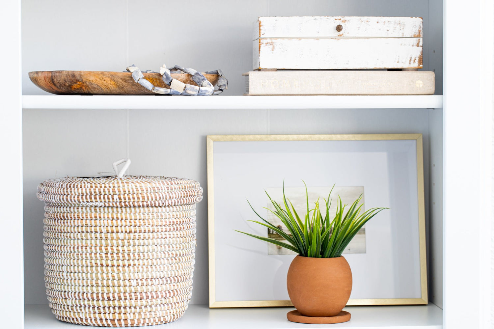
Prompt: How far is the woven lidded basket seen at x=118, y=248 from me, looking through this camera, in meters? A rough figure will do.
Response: 1.25 meters from the camera.

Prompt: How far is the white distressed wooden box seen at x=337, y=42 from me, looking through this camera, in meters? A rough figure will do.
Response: 1.29 meters from the camera.

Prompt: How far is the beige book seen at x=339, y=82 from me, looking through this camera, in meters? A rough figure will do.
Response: 1.28 meters from the camera.

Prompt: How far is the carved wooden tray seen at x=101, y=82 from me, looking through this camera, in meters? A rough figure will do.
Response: 1.27 meters from the camera.

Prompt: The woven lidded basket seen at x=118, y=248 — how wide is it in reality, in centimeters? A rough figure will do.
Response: 29 centimeters wide.

